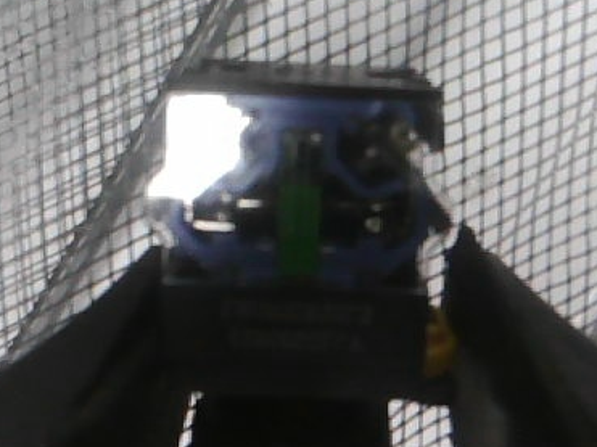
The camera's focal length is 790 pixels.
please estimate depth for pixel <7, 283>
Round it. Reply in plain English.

Roughly 22 centimeters from the viewpoint.

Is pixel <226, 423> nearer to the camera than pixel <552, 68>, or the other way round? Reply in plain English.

Closer: pixel <226, 423>

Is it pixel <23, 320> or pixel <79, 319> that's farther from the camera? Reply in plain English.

Looks like pixel <23, 320>.

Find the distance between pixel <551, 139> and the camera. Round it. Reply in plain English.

Close to 22 centimeters.

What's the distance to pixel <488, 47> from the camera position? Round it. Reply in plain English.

Looks like 21 centimeters.

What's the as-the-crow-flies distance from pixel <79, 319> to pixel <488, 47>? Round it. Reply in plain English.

About 15 centimeters apart.

